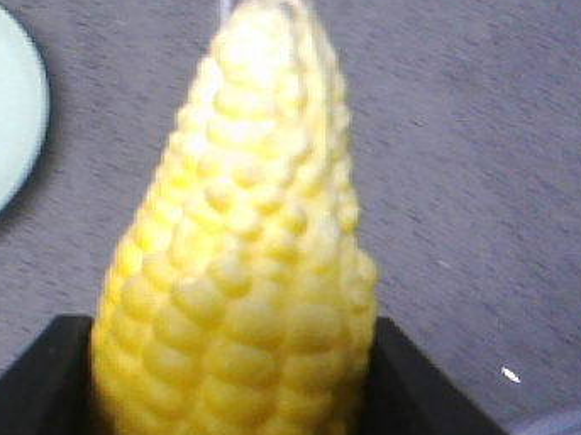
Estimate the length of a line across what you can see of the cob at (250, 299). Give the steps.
Real size ≈ 3.4 cm
Edge pixels: (104, 289), (375, 308)
Apparent size = √((375 - 104)² + (308 - 289)²) = 272 px
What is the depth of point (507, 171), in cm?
47.3
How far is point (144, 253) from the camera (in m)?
0.102
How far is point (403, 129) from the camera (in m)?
0.481
